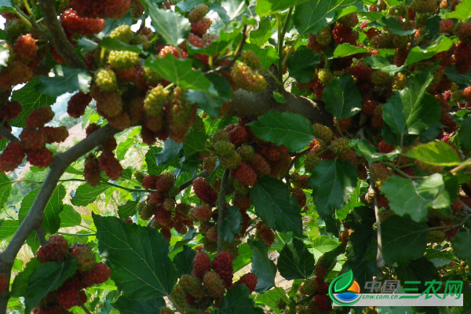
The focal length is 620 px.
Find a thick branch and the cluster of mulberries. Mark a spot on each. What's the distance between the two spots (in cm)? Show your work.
Thick branch: at (269, 104), depth ≈ 51.3 cm
Cluster of mulberries: at (208, 282), depth ≈ 42.6 cm
Offset across the image ≈ 13.8 cm
Depth offset = 51.3 - 42.6 = 8.7 cm
Distance = √(offset across the image² + depth offset²) = √(13.8² + 8.7²) = 16.3 cm
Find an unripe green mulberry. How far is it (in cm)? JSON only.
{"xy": [155, 100], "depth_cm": 38.0}
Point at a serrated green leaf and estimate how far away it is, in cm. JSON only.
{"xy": [136, 258], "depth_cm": 46.0}
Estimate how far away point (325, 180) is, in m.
0.468
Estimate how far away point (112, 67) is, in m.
0.385
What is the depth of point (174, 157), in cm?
54.6
